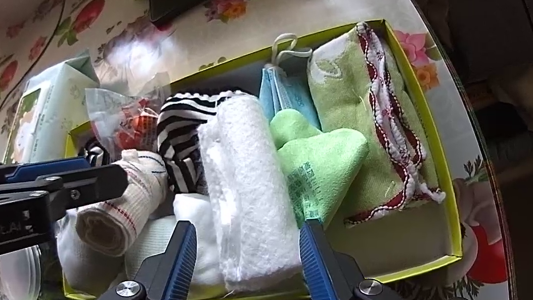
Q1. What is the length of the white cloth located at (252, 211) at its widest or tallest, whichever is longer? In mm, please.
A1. about 106 mm

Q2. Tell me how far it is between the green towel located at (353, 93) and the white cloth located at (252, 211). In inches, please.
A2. about 3.5 in

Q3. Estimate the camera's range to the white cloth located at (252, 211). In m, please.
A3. about 0.153 m

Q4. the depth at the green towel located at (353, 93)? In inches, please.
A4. about 6.8 in

